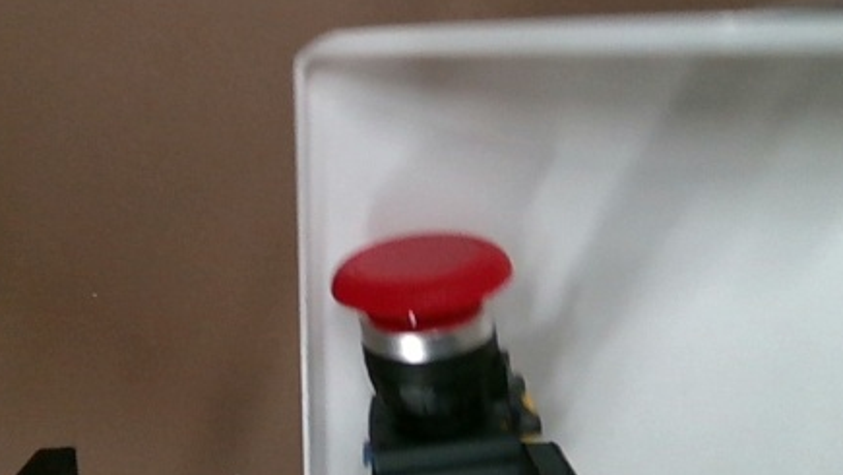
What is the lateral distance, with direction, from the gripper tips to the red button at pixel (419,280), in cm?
Right: 2.5 centimetres

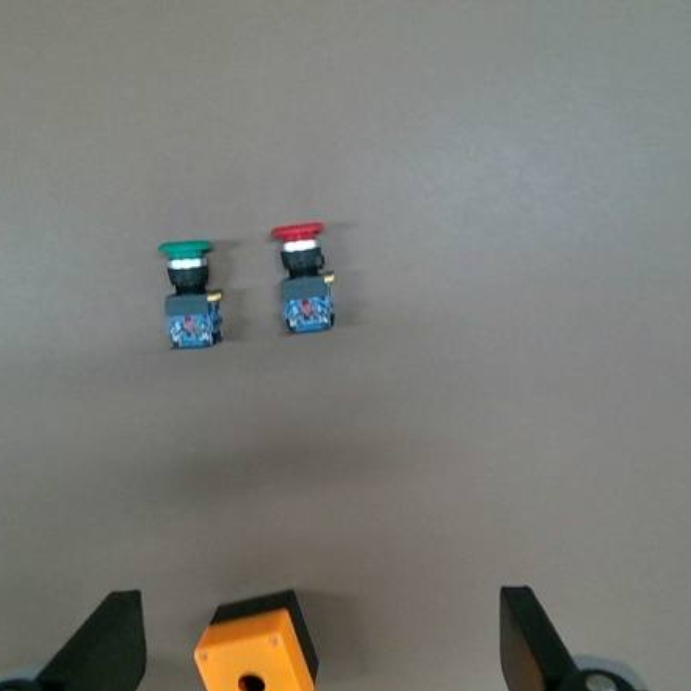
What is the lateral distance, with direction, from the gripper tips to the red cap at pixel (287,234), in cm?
Left: 3.9 centimetres

